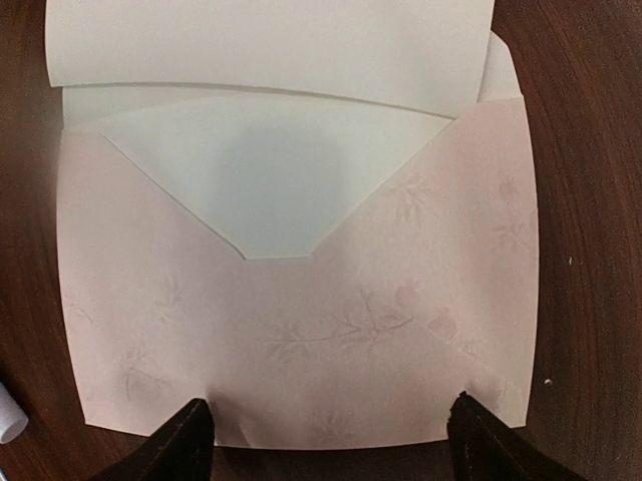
[request] What movement along the gripper's own three axes takes its tips to the paper @ (413, 54)?
A: left: 2 centimetres / up: 10 centimetres / forward: 4 centimetres
B: right: 2 centimetres / up: 10 centimetres / forward: 4 centimetres
C: left: 2 centimetres / down: 10 centimetres / forward: 4 centimetres
D: right: 2 centimetres / down: 10 centimetres / forward: 4 centimetres
[reply] B
[request] Where do I need to move, side to side and up and down, to be pointing at the envelope @ (302, 261)?
A: left: 1 centimetre / up: 4 centimetres
B: left: 1 centimetre / down: 4 centimetres
[reply] A
[request] Forward distance along the approach axis, fingertips to the envelope @ (302, 261)?
A: 1 centimetre
B: 2 centimetres
[reply] B
